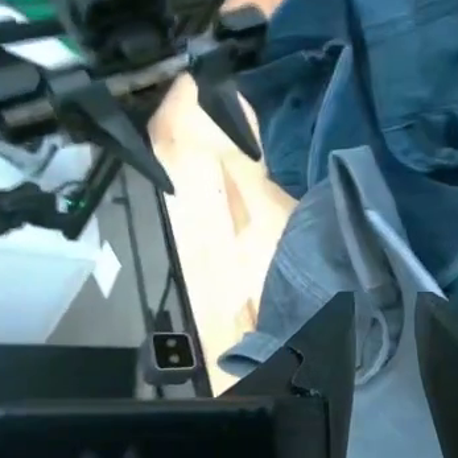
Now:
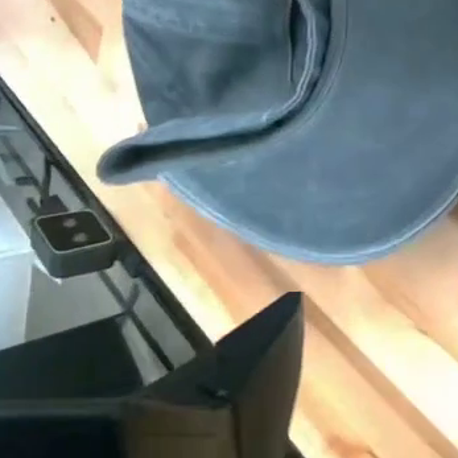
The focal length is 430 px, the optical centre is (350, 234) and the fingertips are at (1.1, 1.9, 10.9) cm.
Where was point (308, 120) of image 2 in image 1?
[378, 388]
